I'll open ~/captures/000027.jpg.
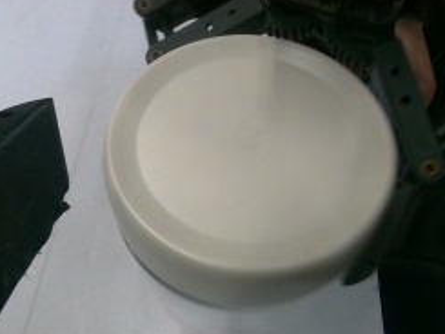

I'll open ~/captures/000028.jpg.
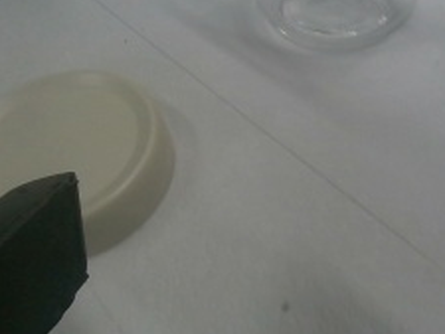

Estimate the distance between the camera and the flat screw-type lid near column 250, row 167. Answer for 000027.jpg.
Its depth is about 12.1cm.
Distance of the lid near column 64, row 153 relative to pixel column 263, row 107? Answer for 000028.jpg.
Around 8.7cm, point to point.
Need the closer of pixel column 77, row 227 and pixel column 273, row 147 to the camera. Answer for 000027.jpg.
pixel column 273, row 147
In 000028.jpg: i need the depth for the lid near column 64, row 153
Looks like 17.1cm.
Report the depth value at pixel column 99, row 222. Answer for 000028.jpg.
15.7cm or so.
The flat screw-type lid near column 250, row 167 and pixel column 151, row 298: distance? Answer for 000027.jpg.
The distance is about 14.4cm.
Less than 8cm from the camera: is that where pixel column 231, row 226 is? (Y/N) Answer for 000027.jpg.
N.
